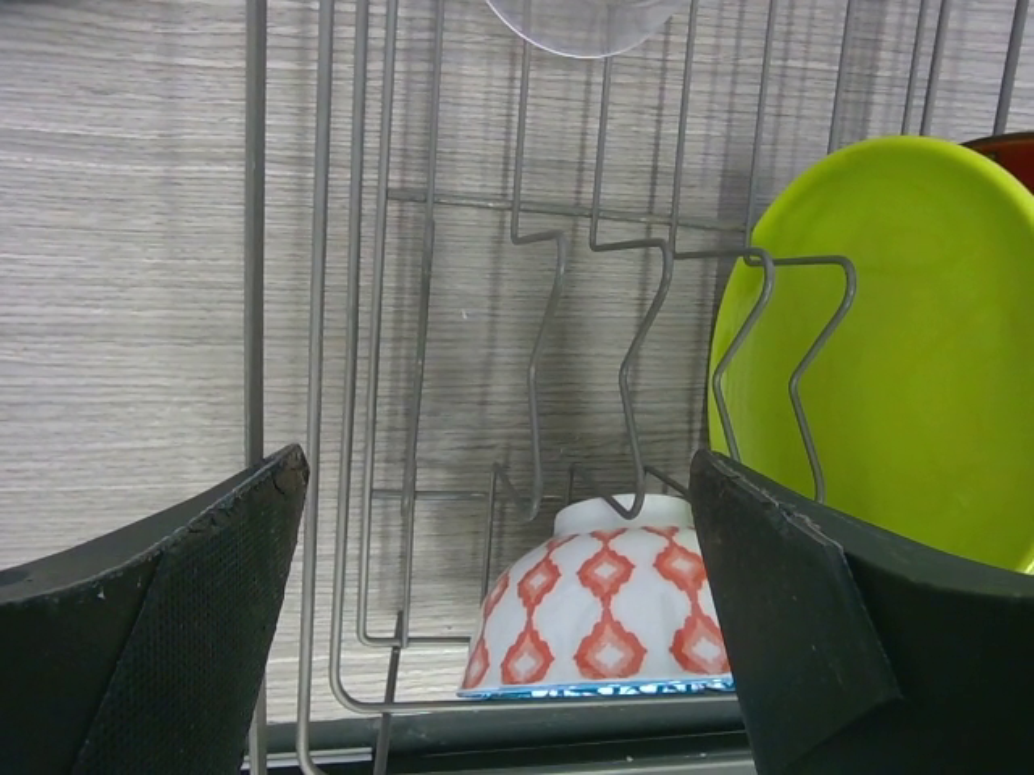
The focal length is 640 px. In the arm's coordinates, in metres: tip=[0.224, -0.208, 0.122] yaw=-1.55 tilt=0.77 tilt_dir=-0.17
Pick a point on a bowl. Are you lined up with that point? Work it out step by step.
Bowl: at (606, 614)
Where the gripper would land if lowered straight down: (457, 404)
Gap right in the picture: about 0.029 m
Gap up in the picture: about -0.043 m
Picture right, in the arm's axes = (cos(yaw), sin(yaw)) = (cos(-1.55), sin(-1.55)) = (0.021, -1.000)
Picture up, in the arm's axes = (-sin(yaw), cos(yaw)) = (1.000, 0.021)
Move = gap right * picture right + gap up * picture up = 0.029 * (0.021, -1.000) + (-0.043) * (1.000, 0.021) = (-0.042, -0.030) m
Goal = tip + move = (0.224, -0.208) + (-0.042, -0.030) = (0.182, -0.238) m
Length of the move = sqrt((-0.042)^2 + (-0.030)^2) = 0.052 m
Lined up (within 0.02 m)? 0.052 >= 0.02, so no
